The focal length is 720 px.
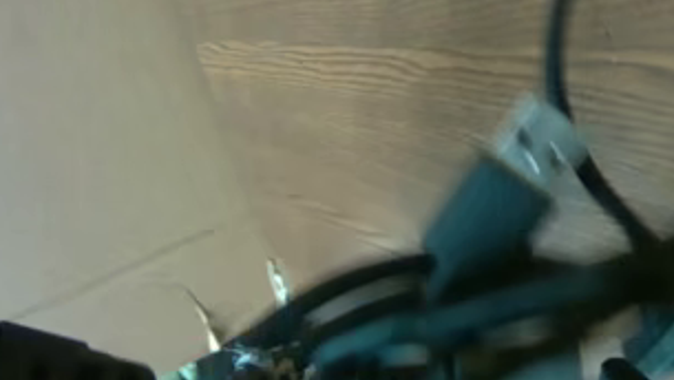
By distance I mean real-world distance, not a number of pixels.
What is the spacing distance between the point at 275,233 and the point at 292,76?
1.050 ft

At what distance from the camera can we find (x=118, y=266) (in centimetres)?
91.3

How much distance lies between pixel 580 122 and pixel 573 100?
0.011m

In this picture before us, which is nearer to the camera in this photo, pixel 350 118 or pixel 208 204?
pixel 350 118

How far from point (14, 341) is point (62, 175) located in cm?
69.7

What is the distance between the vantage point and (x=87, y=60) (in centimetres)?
85.7

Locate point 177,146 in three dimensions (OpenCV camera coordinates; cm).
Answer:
(-19.0, -5.5, 92.0)

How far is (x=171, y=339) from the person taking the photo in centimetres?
95.7

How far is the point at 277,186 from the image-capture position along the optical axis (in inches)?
32.52

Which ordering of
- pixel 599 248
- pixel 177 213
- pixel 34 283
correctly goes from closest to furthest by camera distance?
pixel 599 248 → pixel 34 283 → pixel 177 213

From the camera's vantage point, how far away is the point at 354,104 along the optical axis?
1.805 feet

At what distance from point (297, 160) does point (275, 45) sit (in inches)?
5.00

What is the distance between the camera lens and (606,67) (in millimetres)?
298

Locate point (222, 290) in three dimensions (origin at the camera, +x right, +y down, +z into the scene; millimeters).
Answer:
(-143, 127, 975)

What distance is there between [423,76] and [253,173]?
476 millimetres

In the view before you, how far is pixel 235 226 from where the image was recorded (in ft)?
3.181

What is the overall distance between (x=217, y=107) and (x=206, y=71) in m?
0.045

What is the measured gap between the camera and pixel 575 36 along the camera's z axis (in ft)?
1.007

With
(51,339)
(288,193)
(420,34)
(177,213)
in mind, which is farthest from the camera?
(177,213)

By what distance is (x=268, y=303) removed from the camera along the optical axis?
100.5 centimetres

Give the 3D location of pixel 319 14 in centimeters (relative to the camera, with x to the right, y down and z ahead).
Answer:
(-1.2, -13.2, 53.9)

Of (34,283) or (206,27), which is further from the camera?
(34,283)

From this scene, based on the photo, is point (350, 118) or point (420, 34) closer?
point (420, 34)
